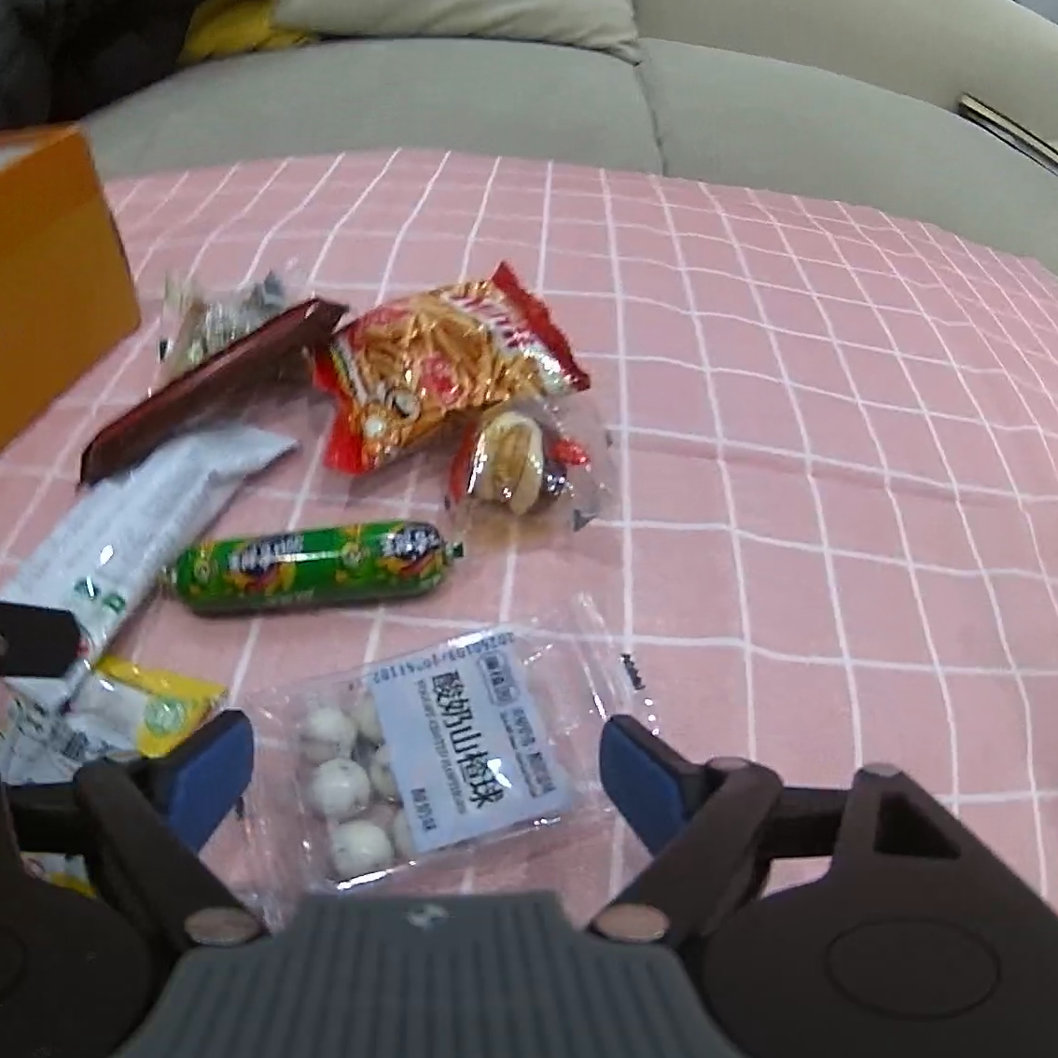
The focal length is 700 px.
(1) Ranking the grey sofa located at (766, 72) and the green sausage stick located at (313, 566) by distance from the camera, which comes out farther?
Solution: grey sofa
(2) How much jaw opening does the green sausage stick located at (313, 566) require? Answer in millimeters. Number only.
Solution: 24
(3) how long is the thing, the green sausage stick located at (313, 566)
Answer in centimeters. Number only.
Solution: 9.3
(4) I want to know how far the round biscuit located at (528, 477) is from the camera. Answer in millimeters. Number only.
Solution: 223
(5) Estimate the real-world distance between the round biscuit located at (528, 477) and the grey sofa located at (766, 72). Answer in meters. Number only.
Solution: 0.779
